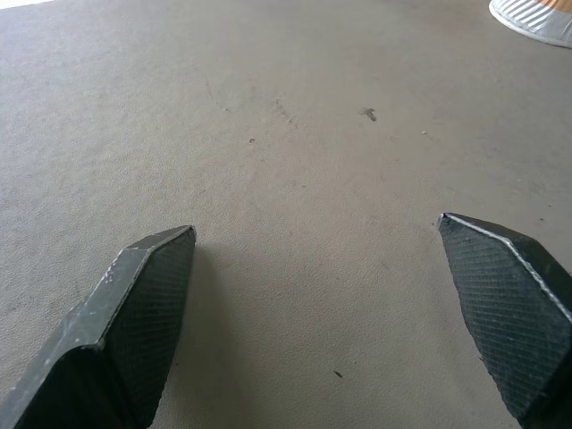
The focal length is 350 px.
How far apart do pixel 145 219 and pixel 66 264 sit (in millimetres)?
24

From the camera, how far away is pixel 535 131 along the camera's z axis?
15.6 cm

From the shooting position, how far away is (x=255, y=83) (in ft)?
0.53

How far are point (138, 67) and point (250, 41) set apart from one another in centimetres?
5.9

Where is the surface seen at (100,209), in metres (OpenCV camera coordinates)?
(-0.057, -0.002, 0.108)

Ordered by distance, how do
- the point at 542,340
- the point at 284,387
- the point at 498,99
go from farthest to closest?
the point at 498,99 → the point at 284,387 → the point at 542,340

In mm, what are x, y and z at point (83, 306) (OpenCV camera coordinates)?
(-36, 16, 62)

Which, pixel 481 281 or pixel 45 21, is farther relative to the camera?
pixel 45 21

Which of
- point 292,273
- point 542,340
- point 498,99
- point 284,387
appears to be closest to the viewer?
point 542,340

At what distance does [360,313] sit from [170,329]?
4.9cm

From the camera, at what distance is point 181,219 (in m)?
0.11

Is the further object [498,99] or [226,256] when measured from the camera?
[498,99]

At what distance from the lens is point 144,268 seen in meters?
0.07

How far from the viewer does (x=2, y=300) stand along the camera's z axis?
0.09 metres

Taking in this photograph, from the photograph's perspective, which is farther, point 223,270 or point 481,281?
point 223,270

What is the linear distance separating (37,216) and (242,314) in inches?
2.70

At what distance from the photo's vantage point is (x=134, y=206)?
0.11 metres

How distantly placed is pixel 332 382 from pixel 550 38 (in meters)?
0.25

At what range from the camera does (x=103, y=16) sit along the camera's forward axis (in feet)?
0.62

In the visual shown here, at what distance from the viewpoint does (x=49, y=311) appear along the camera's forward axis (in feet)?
0.29

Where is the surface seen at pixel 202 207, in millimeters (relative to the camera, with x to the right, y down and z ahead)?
(-27, -2, 112)

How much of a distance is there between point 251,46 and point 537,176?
0.470 feet

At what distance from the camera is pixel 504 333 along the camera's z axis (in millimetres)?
72
